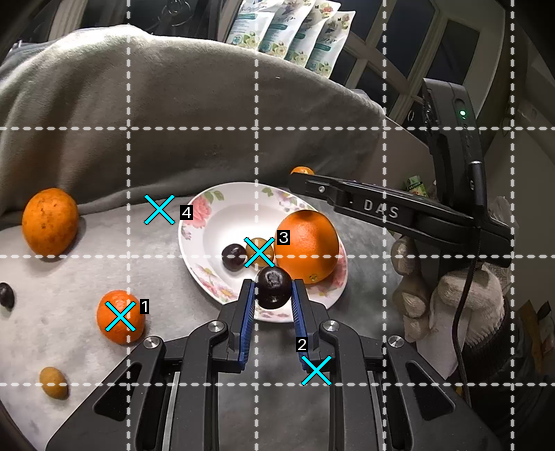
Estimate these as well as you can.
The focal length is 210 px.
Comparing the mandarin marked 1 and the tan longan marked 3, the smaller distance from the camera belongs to the mandarin.
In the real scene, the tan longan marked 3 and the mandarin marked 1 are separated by 13.4 cm, point to point.
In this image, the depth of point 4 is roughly 22.5 cm.
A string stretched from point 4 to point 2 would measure 23.3 cm.
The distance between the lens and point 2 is 6.4 cm.
